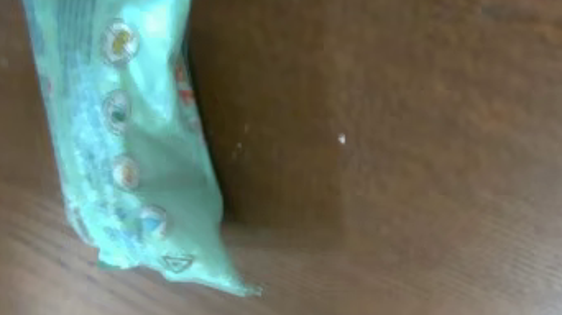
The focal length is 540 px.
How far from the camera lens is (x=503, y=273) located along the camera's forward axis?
0.548 feet

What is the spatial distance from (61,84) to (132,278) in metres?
0.106

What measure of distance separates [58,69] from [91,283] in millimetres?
125

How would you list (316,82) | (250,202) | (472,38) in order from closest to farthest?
(472,38), (316,82), (250,202)

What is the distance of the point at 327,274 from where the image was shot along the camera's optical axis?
0.648 ft

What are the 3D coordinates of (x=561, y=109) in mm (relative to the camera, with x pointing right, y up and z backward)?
(78, 13, -143)

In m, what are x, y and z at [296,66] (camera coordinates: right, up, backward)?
(0.005, 0.029, -0.173)

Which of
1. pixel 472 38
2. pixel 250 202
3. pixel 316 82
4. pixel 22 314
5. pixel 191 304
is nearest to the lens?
pixel 472 38

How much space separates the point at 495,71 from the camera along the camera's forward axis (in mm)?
147

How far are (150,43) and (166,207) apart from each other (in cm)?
5.1

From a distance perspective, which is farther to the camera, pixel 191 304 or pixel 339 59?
pixel 191 304

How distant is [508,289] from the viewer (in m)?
0.168

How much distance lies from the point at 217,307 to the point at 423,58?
0.451ft

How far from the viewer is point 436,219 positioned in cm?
17.1

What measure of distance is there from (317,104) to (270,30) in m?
0.028

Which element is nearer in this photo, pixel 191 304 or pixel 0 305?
pixel 191 304

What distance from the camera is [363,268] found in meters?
0.189

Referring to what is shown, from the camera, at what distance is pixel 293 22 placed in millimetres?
169

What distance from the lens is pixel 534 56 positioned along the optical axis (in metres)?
0.142

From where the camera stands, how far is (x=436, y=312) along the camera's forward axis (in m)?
0.183

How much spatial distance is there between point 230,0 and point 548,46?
0.097 meters

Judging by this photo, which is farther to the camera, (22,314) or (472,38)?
(22,314)

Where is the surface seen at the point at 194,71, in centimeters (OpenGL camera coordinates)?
(-3.0, 3.0, -19.1)
